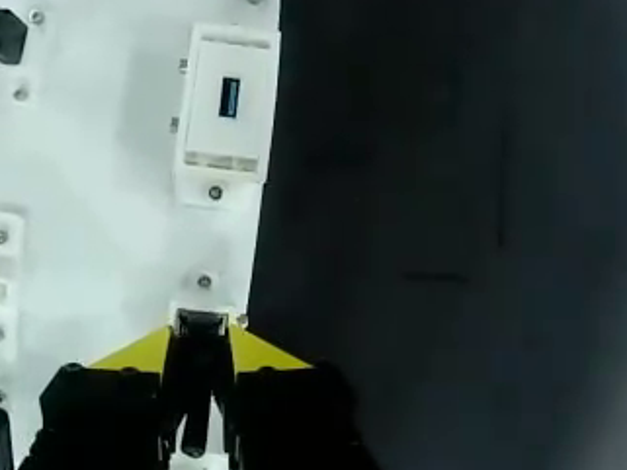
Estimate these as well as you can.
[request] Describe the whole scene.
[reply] A white board with screws and white fittings fills the left side, next to a dark surface on the right. A white block with a small rectangular port is mounted near the board's edge. Black gripper parts and yellow pieces show at the bottom.
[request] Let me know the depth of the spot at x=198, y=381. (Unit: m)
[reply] 0.100 meters.
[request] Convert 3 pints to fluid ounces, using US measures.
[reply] Three US pints equal 48 US fluid ounces.
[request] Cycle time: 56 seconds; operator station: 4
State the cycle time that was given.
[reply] The cycle time is 56 seconds.
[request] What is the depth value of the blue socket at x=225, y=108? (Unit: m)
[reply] 0.118 meters.
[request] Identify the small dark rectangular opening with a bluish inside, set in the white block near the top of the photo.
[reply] It looks like a USB port.
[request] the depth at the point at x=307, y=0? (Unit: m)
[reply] 0.148 meters.
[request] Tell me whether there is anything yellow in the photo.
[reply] Yes, there is.
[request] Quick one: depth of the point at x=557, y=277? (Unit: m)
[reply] 0.196 meters.
